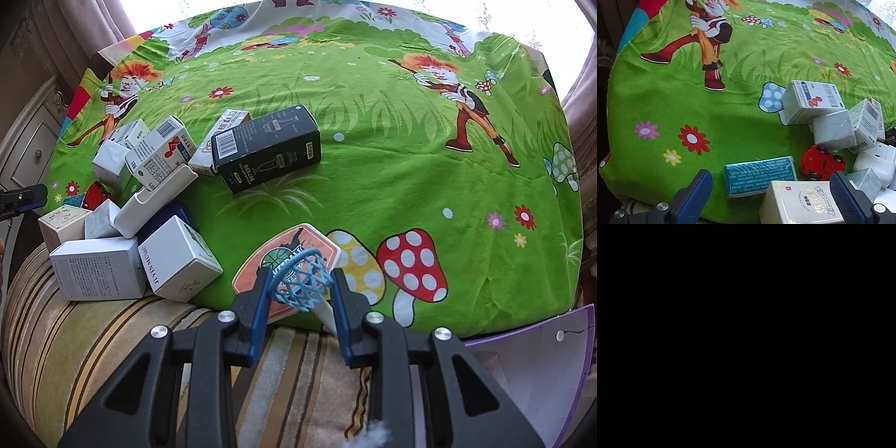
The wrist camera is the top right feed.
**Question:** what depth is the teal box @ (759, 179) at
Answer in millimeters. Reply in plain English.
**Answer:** Measured from the camera, the teal box @ (759, 179) is 151 mm away.

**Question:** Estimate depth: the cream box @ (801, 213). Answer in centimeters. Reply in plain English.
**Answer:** In this image, the depth of the cream box @ (801, 213) is roughly 11.6 cm.

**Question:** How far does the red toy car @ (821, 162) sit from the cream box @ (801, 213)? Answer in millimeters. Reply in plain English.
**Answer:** The real-world distance between the cream box @ (801, 213) and the red toy car @ (821, 162) is approximately 73 mm.

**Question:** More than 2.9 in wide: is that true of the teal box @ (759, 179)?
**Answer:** No.

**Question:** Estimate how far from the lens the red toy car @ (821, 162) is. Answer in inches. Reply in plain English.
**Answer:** The estimated depth of the red toy car @ (821, 162) from the camera is 6.9 in.

